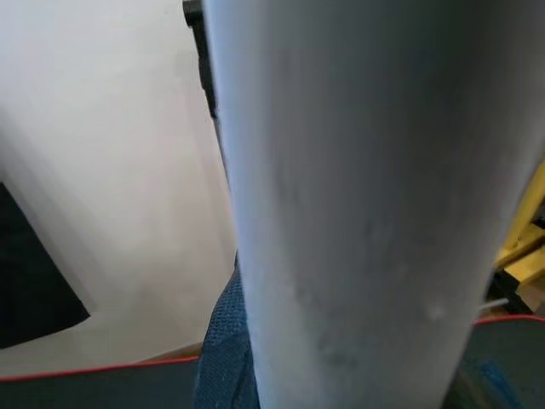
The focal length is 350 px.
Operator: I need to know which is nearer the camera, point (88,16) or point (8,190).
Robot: point (88,16)
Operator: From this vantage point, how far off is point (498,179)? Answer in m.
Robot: ~0.066 m
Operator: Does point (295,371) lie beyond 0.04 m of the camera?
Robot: yes
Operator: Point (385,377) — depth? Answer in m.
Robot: ~0.078 m
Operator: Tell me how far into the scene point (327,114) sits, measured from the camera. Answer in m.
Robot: ~0.056 m
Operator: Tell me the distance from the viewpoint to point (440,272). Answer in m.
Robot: ~0.071 m
